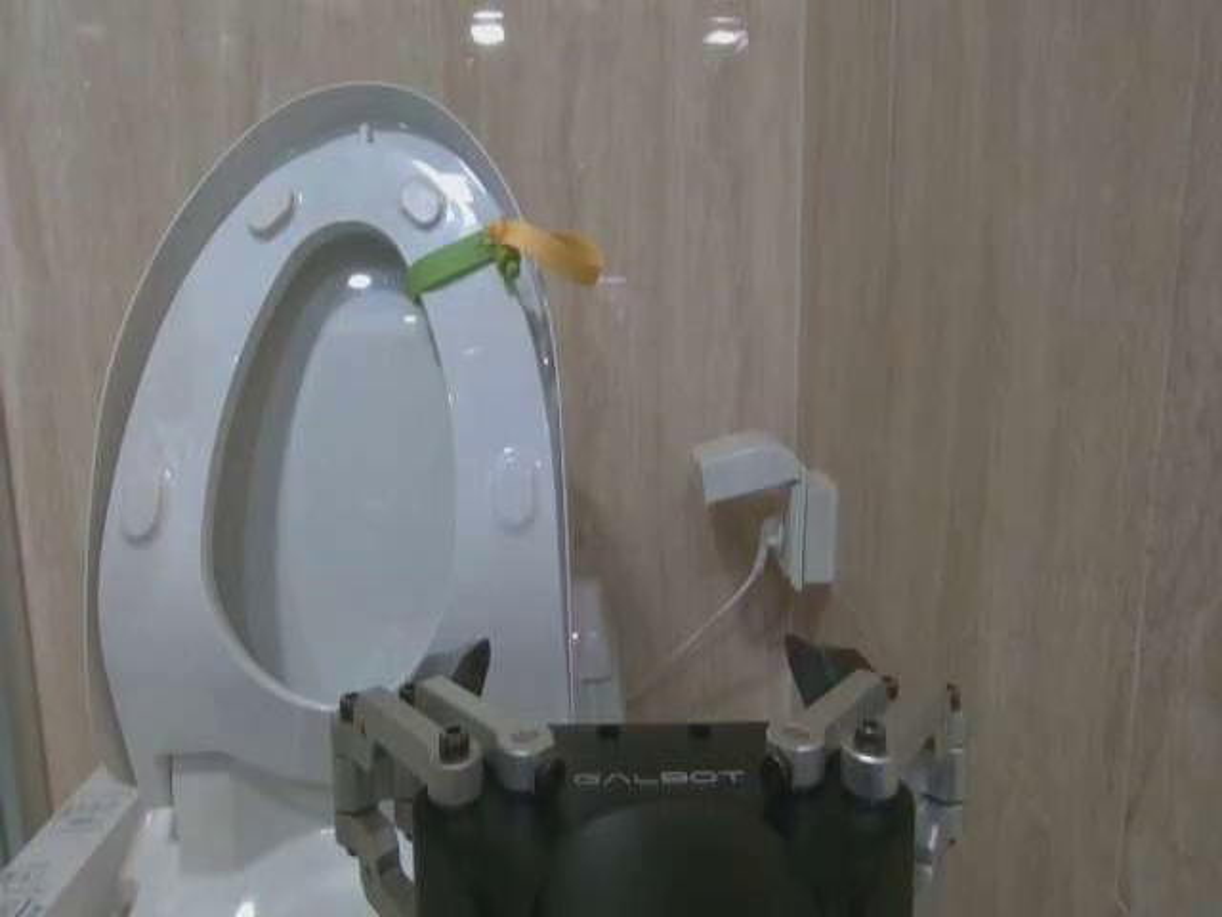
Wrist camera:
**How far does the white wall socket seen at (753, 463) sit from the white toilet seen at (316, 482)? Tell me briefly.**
It comes to 46.9 cm.

